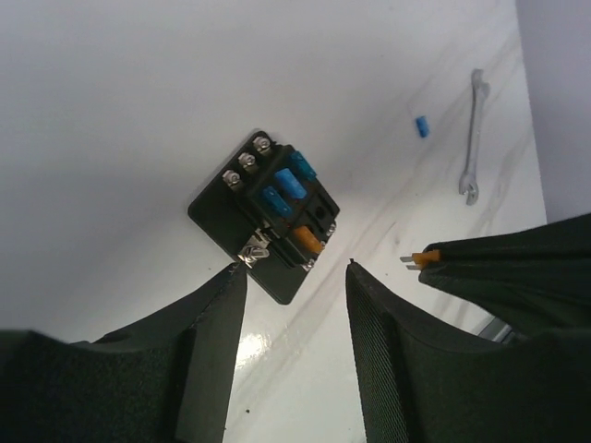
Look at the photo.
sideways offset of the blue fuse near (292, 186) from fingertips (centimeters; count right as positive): 0.5
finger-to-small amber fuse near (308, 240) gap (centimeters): 4.9
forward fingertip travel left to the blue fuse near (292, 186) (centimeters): 5.4
